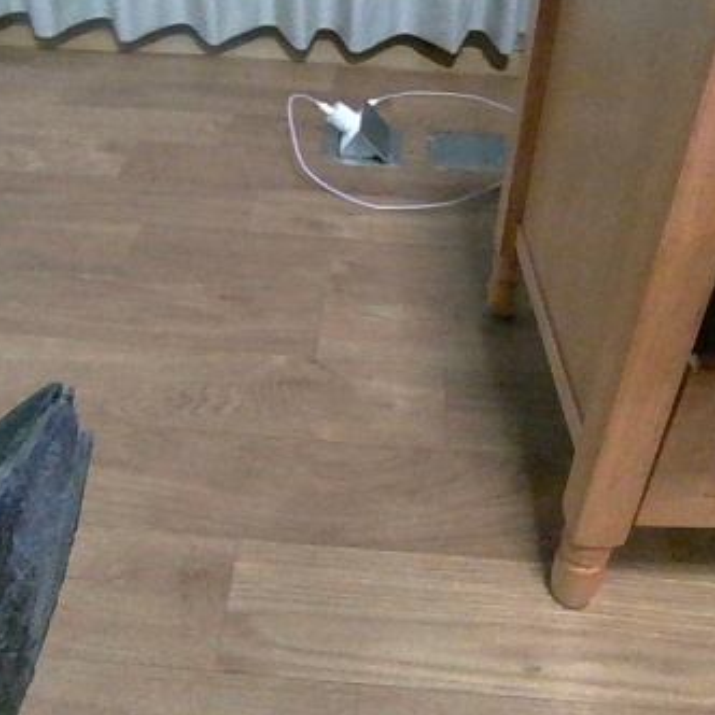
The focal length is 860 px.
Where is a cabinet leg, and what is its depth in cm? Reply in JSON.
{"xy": [576, 573], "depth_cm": 63.6}
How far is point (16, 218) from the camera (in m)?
1.115
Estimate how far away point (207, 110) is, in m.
1.410
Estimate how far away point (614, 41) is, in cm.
54.9
